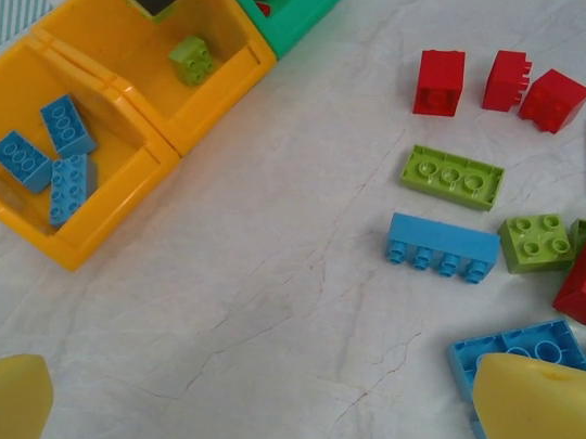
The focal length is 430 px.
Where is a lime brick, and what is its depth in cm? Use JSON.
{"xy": [536, 245], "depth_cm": 25.6}
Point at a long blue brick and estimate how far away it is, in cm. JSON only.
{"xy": [550, 340], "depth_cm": 23.9}
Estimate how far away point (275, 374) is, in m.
0.274
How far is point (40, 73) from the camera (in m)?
0.383
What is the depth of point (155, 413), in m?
0.278
